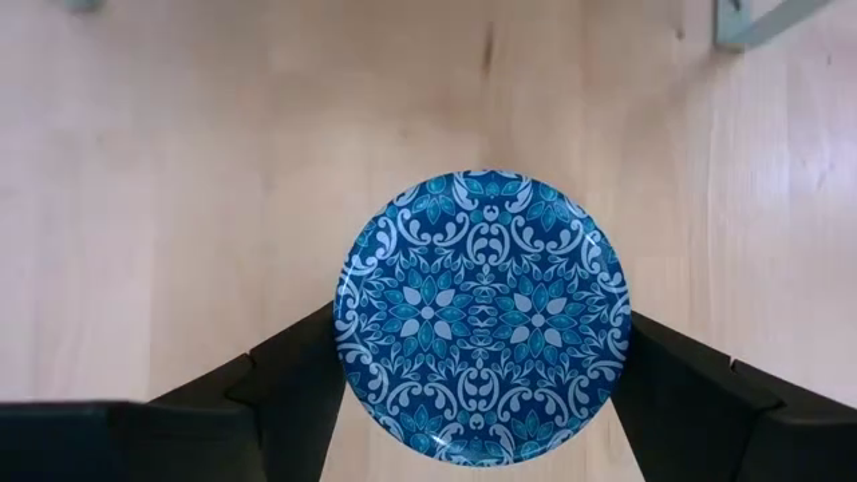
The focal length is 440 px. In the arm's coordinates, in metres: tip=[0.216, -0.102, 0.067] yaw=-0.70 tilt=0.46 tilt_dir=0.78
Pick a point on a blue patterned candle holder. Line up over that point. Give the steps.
Blue patterned candle holder: pixel (484, 303)
Spot straight below the gripper: (472, 321)
Gap right in the picture: about 0.000 m
Gap up in the picture: about 0.005 m
Picture right, in the arm's axes = (cos(yaw), sin(yaw)) = (cos(-0.70), sin(-0.70)) = (0.765, -0.644)
Picture up, in the arm's axes = (-sin(yaw), cos(yaw)) = (0.644, 0.765)
Move = gap right * picture right + gap up * picture up = 0.000 * (0.765, -0.644) + 0.005 * (0.644, 0.765) = (0.003, 0.004) m
Goal = tip + move = (0.216, -0.102) + (0.003, 0.004) = (0.219, -0.098) m
Length of the move = sqrt(0.003^2 + 0.004^2) = 0.005 m
Lined up before the move (within 0.02 m)? 0.005 < 0.02, so yes
